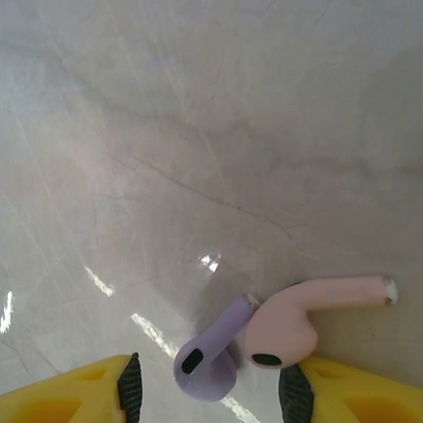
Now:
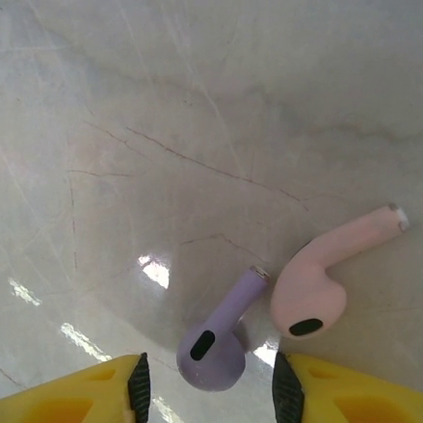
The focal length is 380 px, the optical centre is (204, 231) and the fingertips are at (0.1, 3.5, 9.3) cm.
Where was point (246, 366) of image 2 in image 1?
[237, 382]
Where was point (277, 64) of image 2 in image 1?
[255, 101]
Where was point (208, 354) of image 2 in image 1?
[197, 369]
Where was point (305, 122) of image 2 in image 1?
[284, 156]
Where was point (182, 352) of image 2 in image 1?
[176, 363]
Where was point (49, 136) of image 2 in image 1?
[76, 163]
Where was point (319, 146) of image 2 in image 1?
[300, 178]
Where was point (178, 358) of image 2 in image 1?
[174, 367]
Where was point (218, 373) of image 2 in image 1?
[208, 386]
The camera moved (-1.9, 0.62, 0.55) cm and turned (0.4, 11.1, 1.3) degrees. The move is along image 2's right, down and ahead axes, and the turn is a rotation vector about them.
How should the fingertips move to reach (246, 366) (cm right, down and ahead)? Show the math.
Same point in image 1: (237, 382)
Lens distortion: small
Corrected for the turn = (237, 382) rotated by (-0.4, -11.1, -1.3) degrees = (167, 385)
Parallax in x = 167 − 246 = -79 px
Pixels from centre = 167 − 204 = -37 px
Depth = (focal length × move right − pixels from centre × move ahead) ÷ parallax = (380 × (-1.9) − (-37) × 0.55) ÷ (-79) = (-722 − (-20.35)) ÷ (-79) = -701.65 ÷ (-79) = 8.9 cm
Right of the camera = (x − centre x) × depth ÷ focal length = (246 − 204) × 8.9 ÷ 380 = 1.0 cm
Down from the camera = (y − centre y) × depth ÷ focal length = (366 − 231) × 8.9 ÷ 380 = 3.2 cm
From the fingertips = (right, down, depth) − fingertips = (1.0, 3.2, 8.9) − (0.1, 3.5, 9.3) = (0.9, -0.3, -0.4) cm
Between the fingers? yes
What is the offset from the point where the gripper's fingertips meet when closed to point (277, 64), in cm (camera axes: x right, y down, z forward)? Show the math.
Same point in image 1: (255, 101)
Lens distortion: small
Corrected for the turn = (255, 101) rotated by (-0.4, -11.1, -1.3) degrees = (178, 104)
Parallax in x = 178 − 277 = -99 px
Pixels from centre = 178 − 204 = -26 px
Depth = (focal length × move right − pixels from centre × move ahead) ÷ parallax = (380 × (-1.9) − (-26) × 0.55) ÷ (-99) = (-722 − (-14.3)) ÷ (-99) = -707.7 ÷ (-99) = 7.1 cm
Right of the camera = (x − centre x) × depth ÷ focal length = (277 − 204) × 7.1 ÷ 380 = 1.4 cm
Down from the camera = (y − centre y) × depth ÷ focal length = (64 − 231) × 7.1 ÷ 380 = -3.1 cm
From the fingertips = (right, down, depth) − fingertips = (1.4, -3.1, 7.1) − (0.1, 3.5, 9.3) = (1.3, -6.6, -2.2) cm
Between the fingers? no
